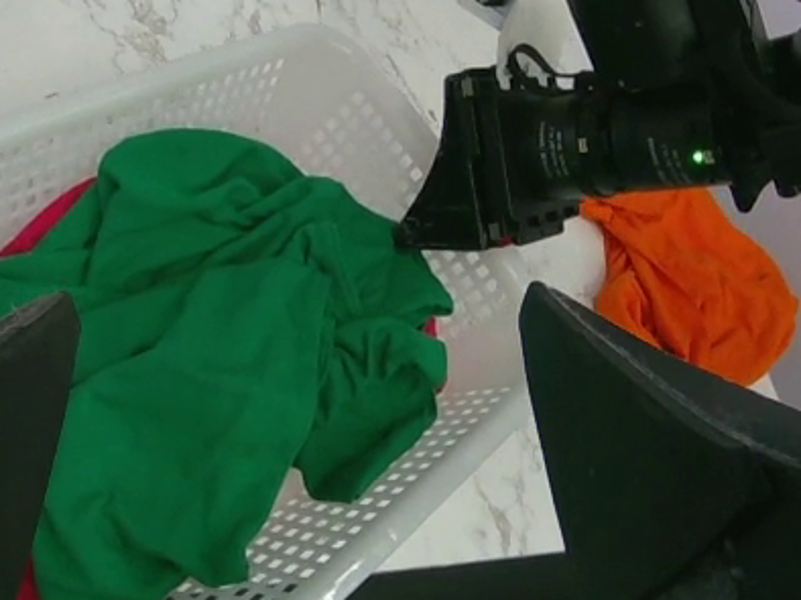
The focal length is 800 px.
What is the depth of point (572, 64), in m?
0.449
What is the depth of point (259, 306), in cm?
40.0
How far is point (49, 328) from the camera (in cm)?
13.1
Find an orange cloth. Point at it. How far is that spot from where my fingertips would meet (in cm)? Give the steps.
Where the fingertips would meet: at (294, 307), depth ≈ 14.9 cm
Orange cloth: at (692, 285), depth ≈ 76.9 cm
Ahead = object depth - fingertip depth = 76.9 - 14.9 = 62.0 cm
Right of the fingertips ≈ 37.9 cm
Down from the fingertips ≈ 5.8 cm
Straight-line distance = sqrt(ahead^2 + right^2 + down^2) = sqrt(62.0^2 + 37.9^2 + 5.8^2) = 72.9 cm
